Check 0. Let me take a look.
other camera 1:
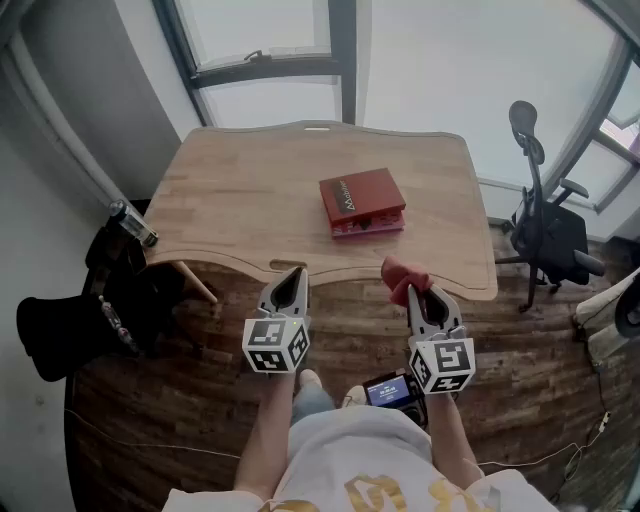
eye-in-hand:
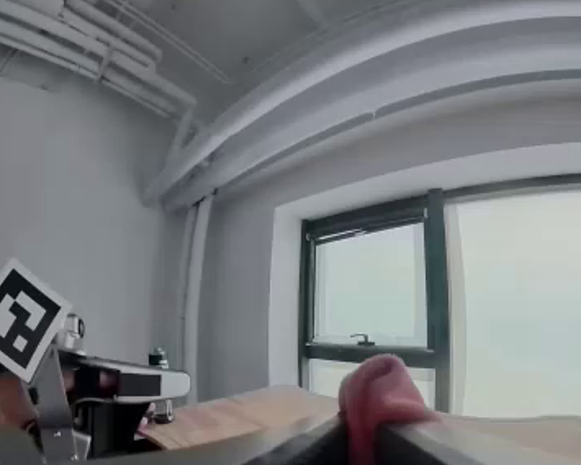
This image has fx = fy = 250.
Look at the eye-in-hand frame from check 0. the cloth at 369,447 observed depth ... 0.071 metres
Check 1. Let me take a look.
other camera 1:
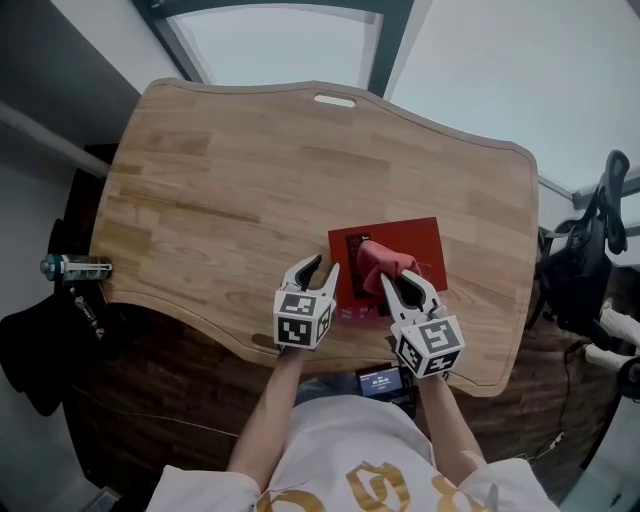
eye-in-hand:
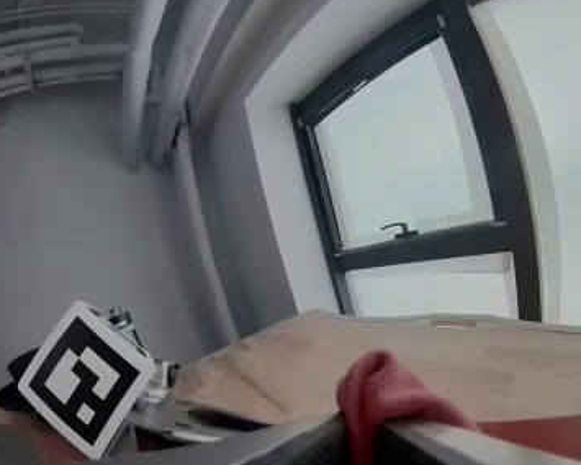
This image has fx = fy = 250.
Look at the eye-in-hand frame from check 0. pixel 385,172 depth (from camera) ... 1.125 metres
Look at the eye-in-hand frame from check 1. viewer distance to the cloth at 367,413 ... 0.077 metres
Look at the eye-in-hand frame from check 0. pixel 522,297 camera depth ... 0.768 metres
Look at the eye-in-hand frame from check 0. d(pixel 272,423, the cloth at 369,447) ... 0.824 metres
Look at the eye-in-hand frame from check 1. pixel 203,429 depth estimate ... 0.135 metres
